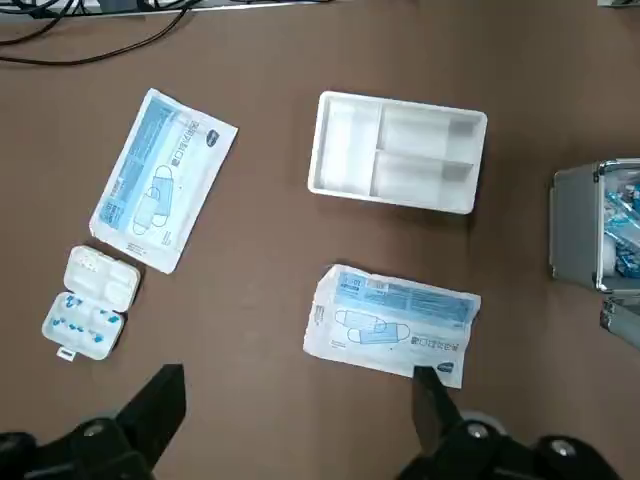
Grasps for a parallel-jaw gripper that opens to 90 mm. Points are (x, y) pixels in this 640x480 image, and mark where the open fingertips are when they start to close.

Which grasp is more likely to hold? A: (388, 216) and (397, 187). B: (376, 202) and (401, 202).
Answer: A

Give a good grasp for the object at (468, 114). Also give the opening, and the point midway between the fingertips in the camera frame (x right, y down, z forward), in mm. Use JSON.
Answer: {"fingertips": [[399, 120], [403, 98]], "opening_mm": 32, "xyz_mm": [116, -198, 564]}

